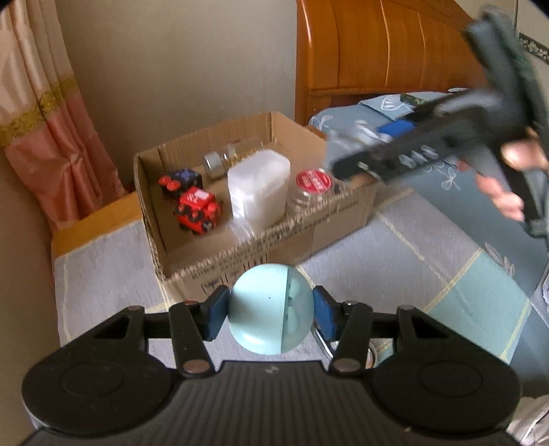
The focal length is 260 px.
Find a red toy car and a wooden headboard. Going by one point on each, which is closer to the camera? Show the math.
Red toy car: pixel (199, 211), depth ≈ 29.0 cm
Wooden headboard: pixel (357, 48), depth ≈ 68.9 cm
Depths: 29.0 < 68.9
Closer: red toy car
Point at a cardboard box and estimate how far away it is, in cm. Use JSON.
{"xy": [212, 260], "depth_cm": 20.7}
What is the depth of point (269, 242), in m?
0.233
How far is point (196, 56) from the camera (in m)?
0.676
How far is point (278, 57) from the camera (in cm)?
79.2
